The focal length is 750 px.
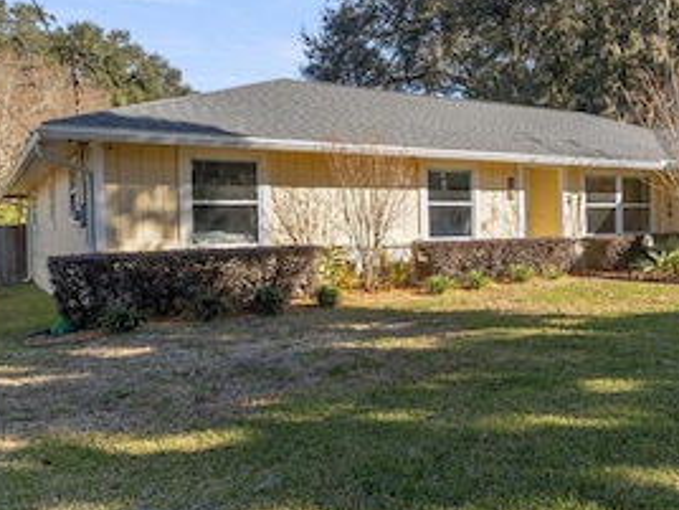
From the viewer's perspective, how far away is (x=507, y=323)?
8.71m

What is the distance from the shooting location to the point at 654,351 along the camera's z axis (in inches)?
261

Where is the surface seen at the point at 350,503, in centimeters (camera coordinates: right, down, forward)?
(8, 118, 371)

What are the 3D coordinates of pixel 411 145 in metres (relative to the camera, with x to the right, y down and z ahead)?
(1.33, -1.93, 13.22)

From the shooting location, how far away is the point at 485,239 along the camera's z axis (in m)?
13.8

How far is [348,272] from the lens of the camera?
41.4ft

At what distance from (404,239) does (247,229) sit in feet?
9.13

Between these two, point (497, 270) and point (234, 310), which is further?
point (497, 270)

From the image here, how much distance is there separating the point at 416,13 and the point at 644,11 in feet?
31.6

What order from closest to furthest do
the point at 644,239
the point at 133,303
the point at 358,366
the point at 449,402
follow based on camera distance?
the point at 449,402, the point at 358,366, the point at 133,303, the point at 644,239

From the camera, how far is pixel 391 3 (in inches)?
1167

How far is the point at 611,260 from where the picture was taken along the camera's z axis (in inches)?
594

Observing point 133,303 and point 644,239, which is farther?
point 644,239

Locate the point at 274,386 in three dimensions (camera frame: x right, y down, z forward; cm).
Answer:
(-46, 104, 628)

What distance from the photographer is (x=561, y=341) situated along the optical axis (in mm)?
7411

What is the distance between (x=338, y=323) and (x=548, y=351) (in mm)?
3114

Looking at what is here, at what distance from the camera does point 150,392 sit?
253 inches

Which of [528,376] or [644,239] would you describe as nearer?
[528,376]

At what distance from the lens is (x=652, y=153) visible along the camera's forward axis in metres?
16.4

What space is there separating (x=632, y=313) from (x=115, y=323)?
632 cm

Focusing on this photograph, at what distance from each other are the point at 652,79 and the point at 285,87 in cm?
1049

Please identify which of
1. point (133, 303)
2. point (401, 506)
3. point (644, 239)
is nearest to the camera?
point (401, 506)

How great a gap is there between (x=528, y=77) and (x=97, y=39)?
107 ft
